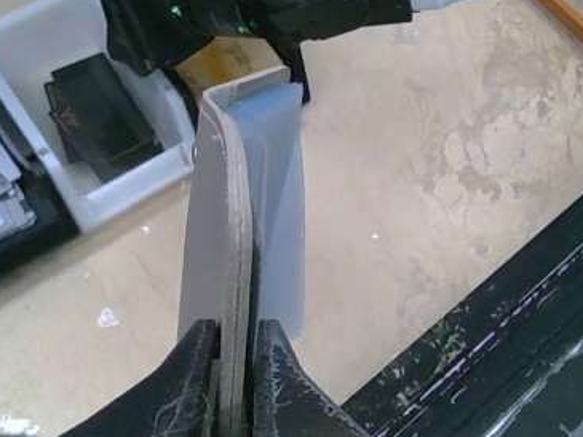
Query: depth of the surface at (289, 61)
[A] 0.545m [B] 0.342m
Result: A
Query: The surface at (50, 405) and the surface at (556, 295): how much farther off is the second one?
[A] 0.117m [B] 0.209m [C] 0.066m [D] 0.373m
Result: A
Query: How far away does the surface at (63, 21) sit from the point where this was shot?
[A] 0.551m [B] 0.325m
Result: A
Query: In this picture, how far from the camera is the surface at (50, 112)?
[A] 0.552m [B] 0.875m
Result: A
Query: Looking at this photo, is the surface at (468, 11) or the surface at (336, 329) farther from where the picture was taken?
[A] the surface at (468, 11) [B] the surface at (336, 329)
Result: A
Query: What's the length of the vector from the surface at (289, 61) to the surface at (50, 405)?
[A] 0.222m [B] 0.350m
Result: B
